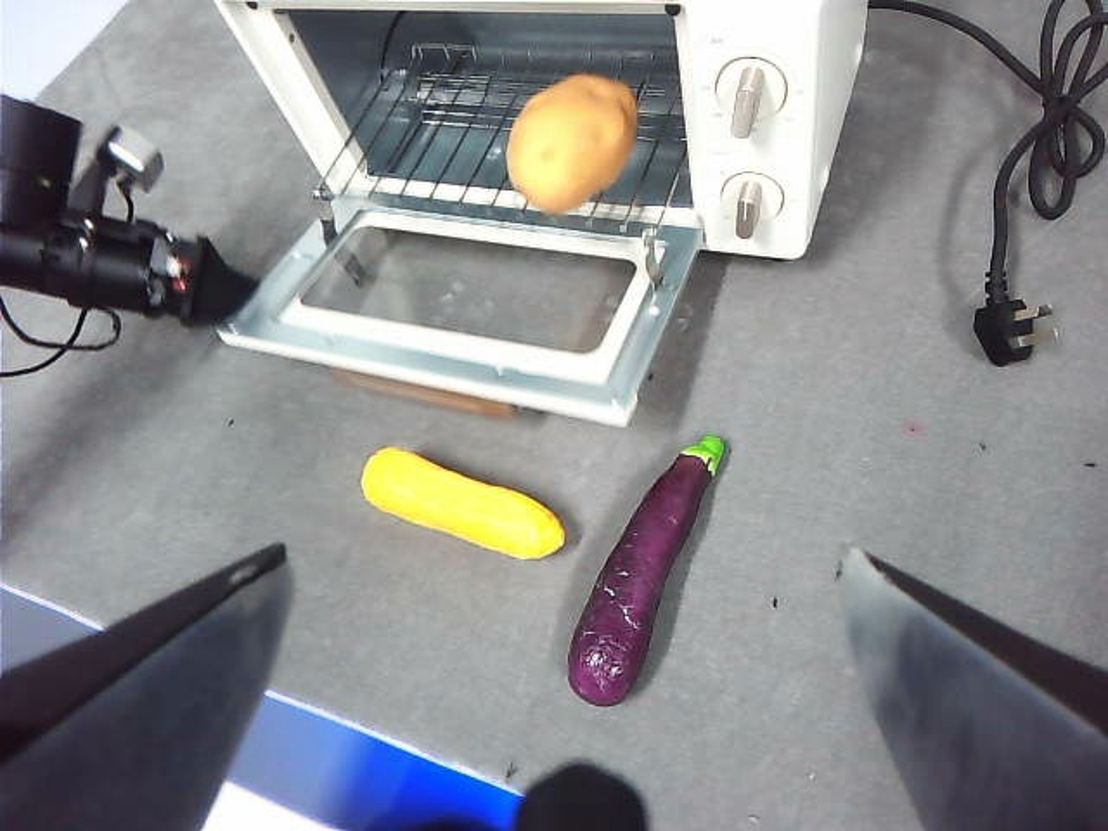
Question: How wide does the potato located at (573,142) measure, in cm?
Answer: Approx. 9.1cm.

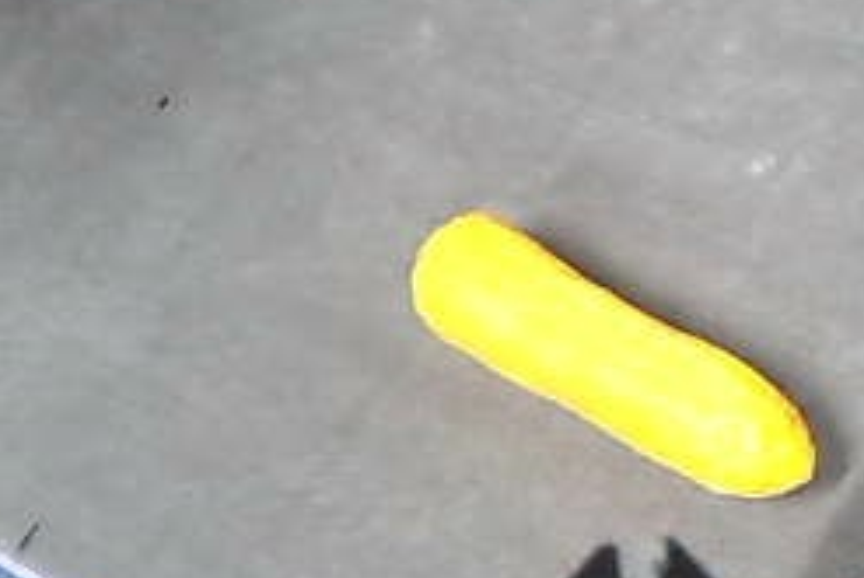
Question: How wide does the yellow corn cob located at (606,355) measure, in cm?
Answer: Approx. 3.4cm.

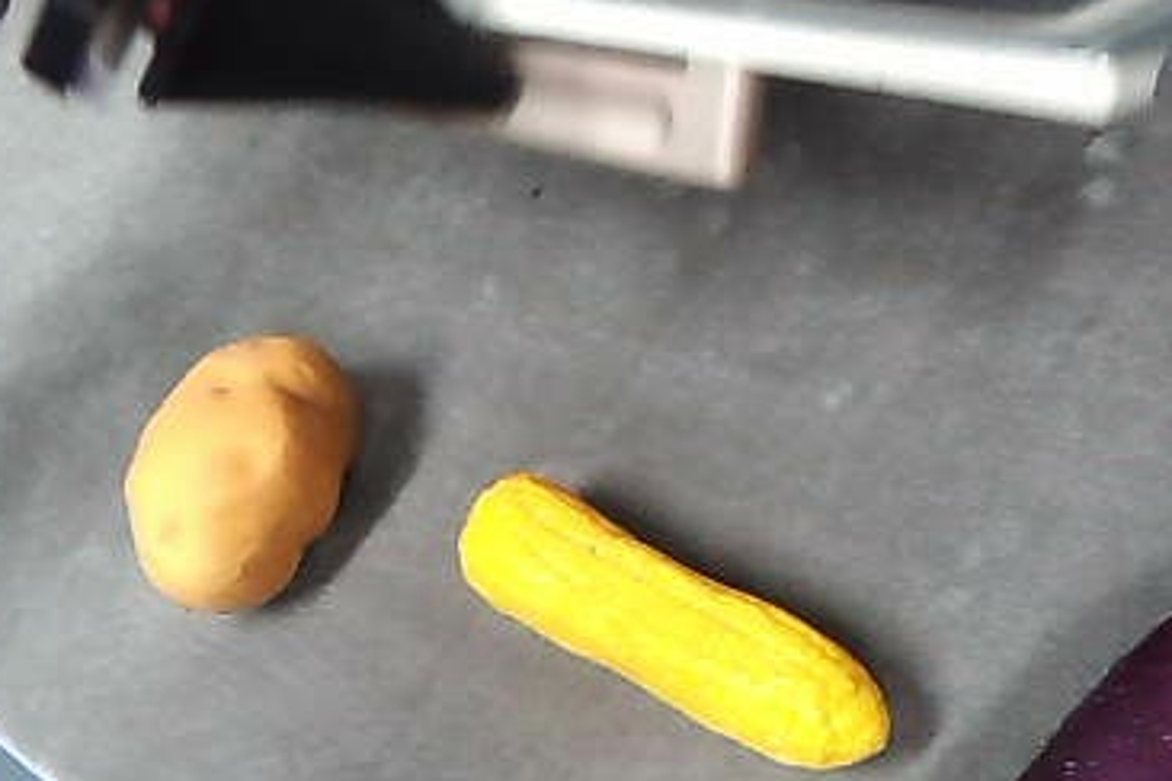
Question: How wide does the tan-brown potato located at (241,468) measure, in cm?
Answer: Approx. 6.5cm.

